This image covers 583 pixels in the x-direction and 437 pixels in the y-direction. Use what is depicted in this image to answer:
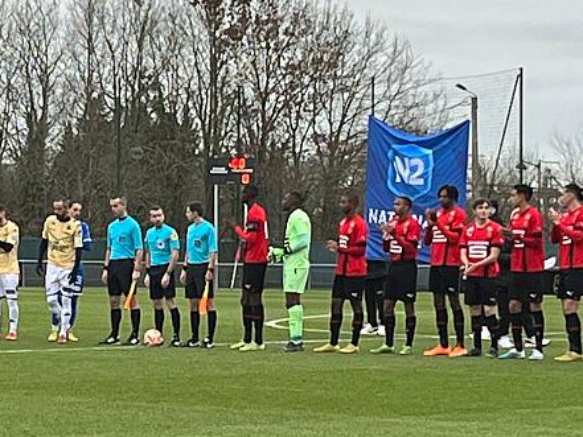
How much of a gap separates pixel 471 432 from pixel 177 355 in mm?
9816

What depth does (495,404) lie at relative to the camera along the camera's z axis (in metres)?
15.7

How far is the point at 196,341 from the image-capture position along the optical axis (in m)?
25.0

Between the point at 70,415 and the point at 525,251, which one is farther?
the point at 525,251

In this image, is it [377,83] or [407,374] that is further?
[377,83]

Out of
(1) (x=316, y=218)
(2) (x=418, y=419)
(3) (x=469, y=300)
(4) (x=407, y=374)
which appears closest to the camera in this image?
(2) (x=418, y=419)

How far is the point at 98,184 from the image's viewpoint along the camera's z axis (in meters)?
75.2

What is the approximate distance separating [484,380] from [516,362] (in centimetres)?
337

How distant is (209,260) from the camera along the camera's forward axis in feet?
81.7

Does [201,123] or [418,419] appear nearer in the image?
[418,419]

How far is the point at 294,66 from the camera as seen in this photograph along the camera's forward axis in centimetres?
7617

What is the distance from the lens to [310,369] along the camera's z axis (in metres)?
20.4

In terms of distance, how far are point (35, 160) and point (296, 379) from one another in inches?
2334

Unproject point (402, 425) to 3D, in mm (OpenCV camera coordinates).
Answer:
(851, 1590, 13667)

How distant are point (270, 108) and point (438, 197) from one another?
49.5 m

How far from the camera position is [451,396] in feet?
54.2

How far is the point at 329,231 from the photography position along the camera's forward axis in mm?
73858

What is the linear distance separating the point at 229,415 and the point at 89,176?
61001mm

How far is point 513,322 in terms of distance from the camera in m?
23.0

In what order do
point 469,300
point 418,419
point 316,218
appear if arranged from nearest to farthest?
point 418,419
point 469,300
point 316,218

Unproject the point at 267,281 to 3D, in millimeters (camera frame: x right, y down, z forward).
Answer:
(-803, 2142, 60301)

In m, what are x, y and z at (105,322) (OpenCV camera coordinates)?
(-3.45, 1.93, 32.98)

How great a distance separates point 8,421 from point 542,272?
10624 mm
